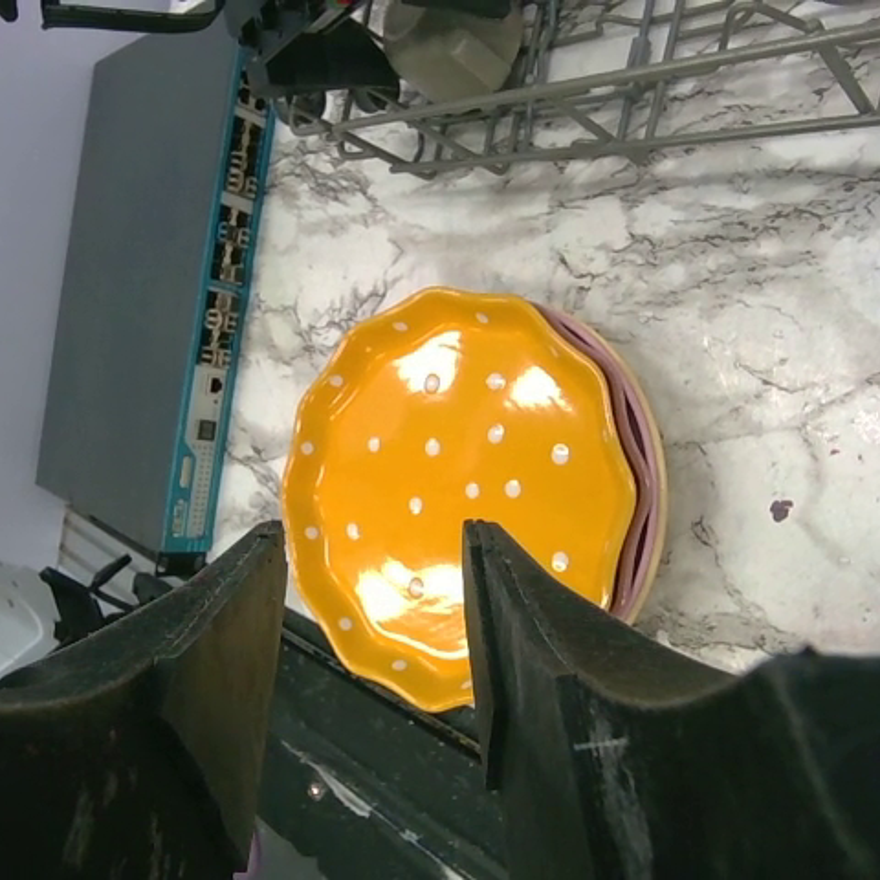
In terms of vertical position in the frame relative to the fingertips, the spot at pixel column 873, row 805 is further down.
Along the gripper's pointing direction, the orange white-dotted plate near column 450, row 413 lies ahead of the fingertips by 15.8 centimeters.
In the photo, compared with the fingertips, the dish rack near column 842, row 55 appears higher.
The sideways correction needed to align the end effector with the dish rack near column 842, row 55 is 18.2 centimeters right.
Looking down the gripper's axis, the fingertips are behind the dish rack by 22.1 centimeters.
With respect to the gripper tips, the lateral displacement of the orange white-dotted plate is 2.8 centimeters right.
